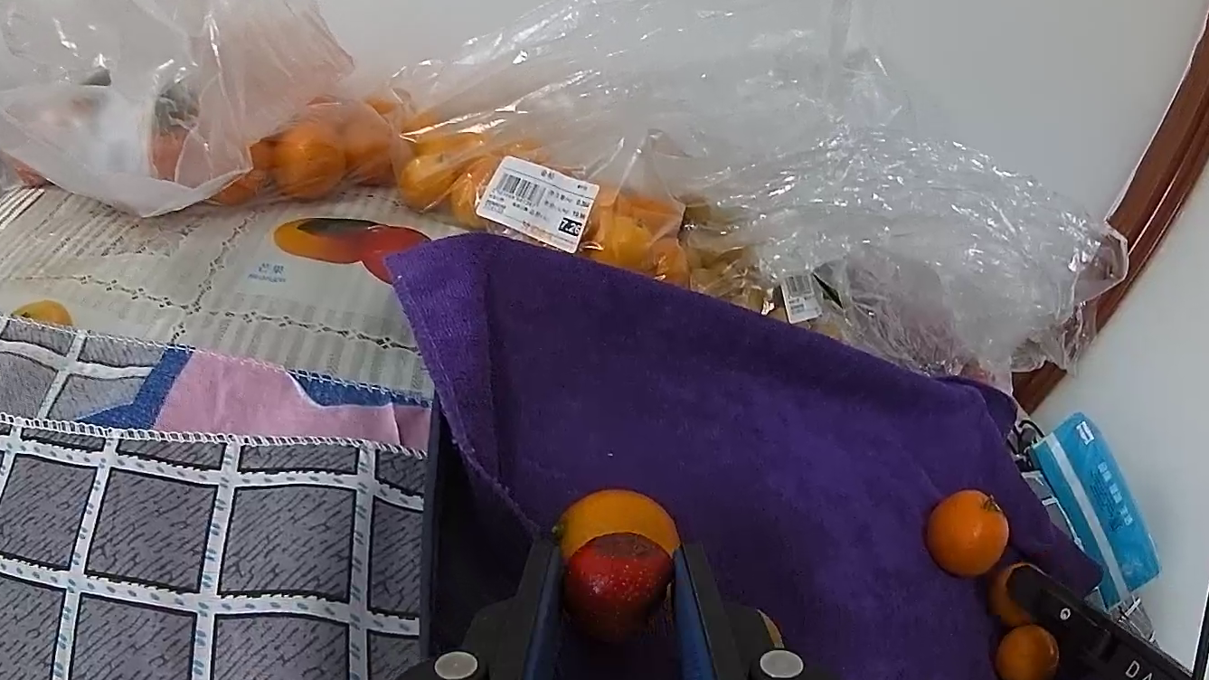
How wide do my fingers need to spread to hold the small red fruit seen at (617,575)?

2.0 centimeters

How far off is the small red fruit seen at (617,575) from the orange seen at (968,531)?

19.6 centimeters

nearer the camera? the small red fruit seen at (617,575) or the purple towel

The small red fruit

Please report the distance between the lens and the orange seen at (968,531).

21.4 centimeters

